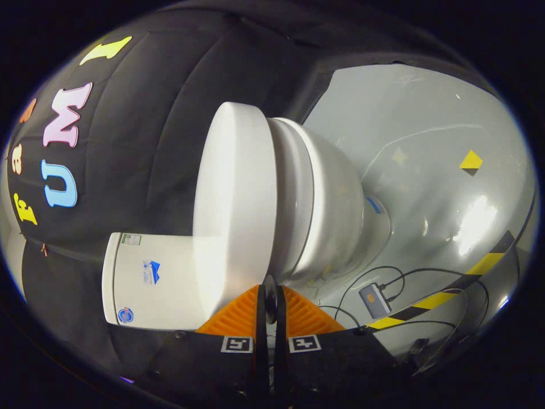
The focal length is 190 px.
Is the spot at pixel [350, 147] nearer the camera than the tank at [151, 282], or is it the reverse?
the tank at [151, 282]

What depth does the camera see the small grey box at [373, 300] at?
The small grey box at [373, 300] sits about 37.5 cm away.

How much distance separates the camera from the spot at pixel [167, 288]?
The depth is 37.6 cm.

